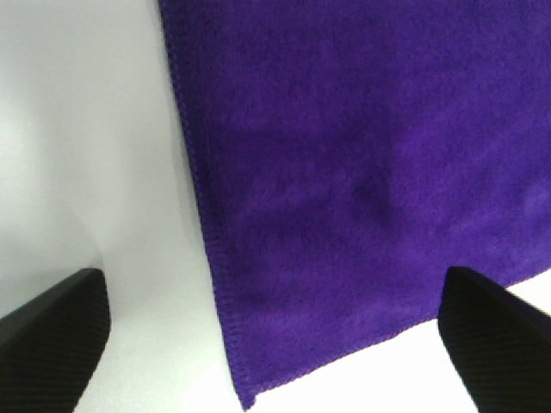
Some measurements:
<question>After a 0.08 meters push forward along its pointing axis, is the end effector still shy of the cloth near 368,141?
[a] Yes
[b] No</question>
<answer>[b]</answer>
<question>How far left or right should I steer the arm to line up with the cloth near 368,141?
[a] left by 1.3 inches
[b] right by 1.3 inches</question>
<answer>[b]</answer>
